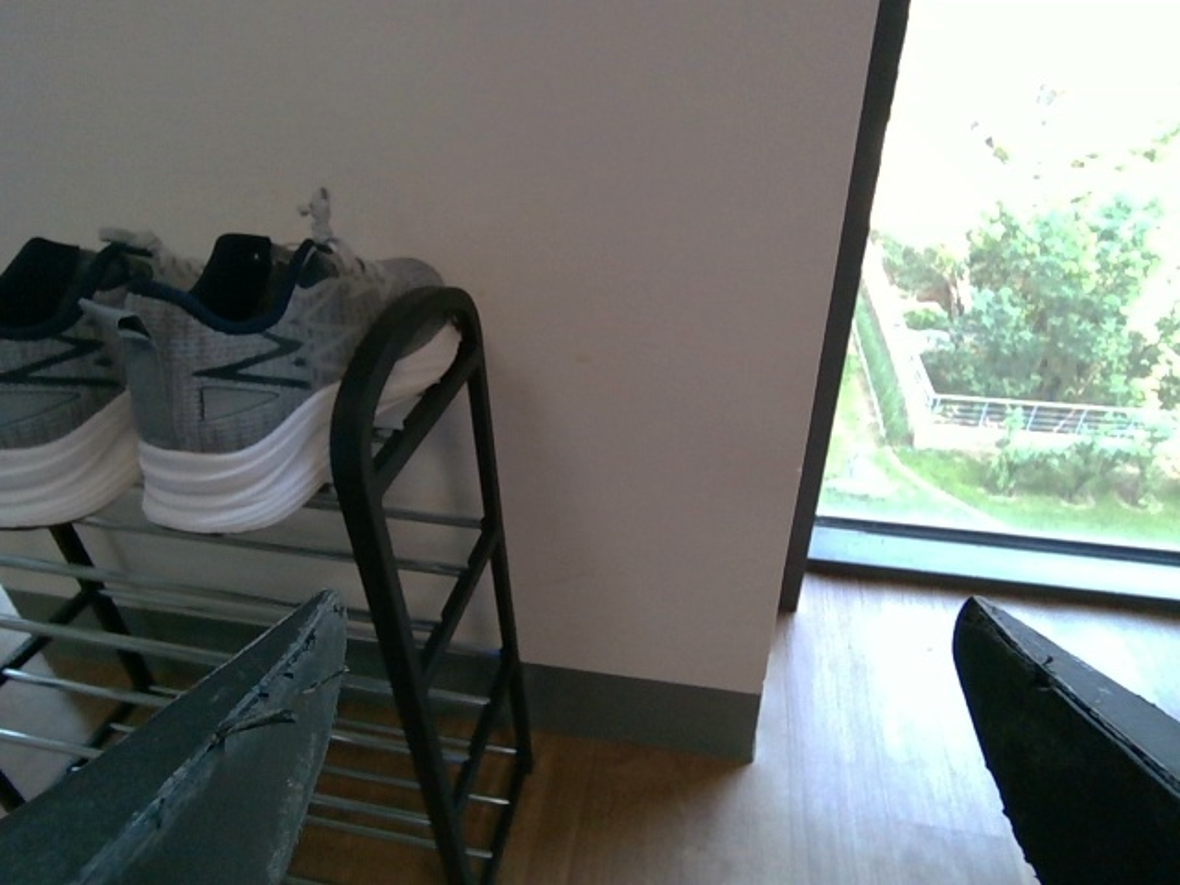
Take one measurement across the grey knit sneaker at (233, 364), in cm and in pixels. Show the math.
Real span ≈ 15.6 cm
Edge pixels: (147, 515), (305, 242)
Span in pixels = √((305 − 147)² + (515 − 242)²) = 315 px
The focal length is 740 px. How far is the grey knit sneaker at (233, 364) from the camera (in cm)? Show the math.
Distance = focal length × real span ÷ span in pixels = 740 × 15.6 ÷ 315 = 36.6 cm
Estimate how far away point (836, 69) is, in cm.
43.5
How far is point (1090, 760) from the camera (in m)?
0.07
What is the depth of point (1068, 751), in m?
0.08
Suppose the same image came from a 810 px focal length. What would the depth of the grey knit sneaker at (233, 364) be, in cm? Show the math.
Distance = focal length × real span ÷ span in pixels = 810 × 15.6 ÷ 315 = 40.1 cm
